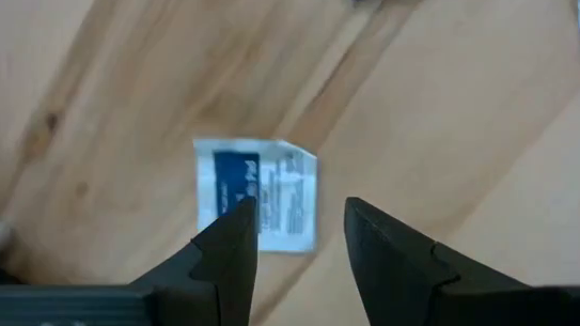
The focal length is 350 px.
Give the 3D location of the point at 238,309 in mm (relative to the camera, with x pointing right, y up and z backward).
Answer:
(-11, -32, -76)

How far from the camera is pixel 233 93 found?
0.14 meters

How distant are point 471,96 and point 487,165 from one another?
3.4 centimetres

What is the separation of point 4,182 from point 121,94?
6.5cm

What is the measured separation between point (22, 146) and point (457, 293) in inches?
6.37

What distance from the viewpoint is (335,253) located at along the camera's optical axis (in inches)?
6.62

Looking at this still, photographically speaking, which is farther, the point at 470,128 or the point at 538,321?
the point at 470,128

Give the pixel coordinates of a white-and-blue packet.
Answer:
(253, 195)

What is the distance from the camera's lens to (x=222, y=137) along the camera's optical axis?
0.477 ft

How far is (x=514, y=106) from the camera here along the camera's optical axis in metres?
0.15

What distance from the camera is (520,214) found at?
172 millimetres

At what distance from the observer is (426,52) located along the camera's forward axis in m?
0.14

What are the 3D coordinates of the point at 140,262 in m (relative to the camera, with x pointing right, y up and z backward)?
(-0.070, -0.046, -0.158)

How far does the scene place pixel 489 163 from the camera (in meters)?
0.16

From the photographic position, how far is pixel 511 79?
15.1cm

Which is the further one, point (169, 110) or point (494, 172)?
point (494, 172)

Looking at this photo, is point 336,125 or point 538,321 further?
point 336,125

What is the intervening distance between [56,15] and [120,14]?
2.4 cm
